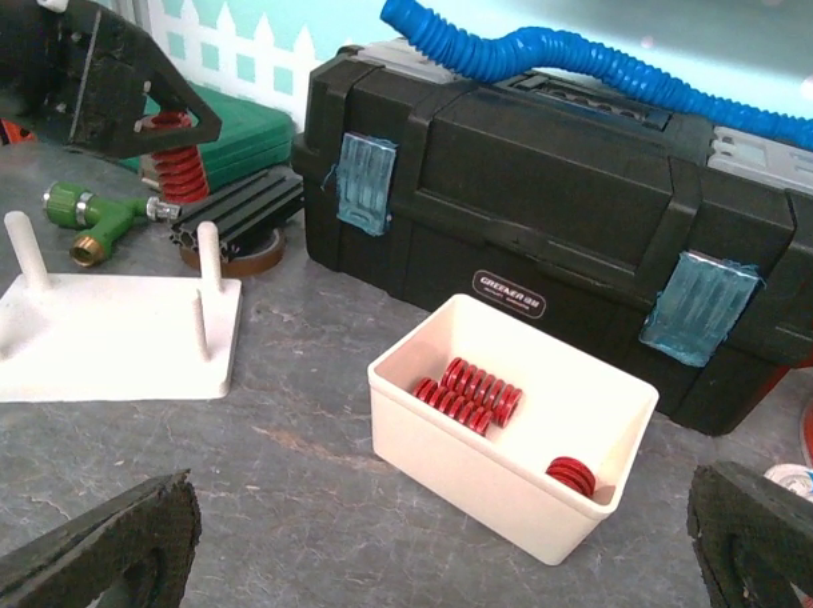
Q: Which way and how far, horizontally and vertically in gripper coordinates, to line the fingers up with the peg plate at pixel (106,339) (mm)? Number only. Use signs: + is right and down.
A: [-221, 98]
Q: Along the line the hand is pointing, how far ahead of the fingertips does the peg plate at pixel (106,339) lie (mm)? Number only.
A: 231
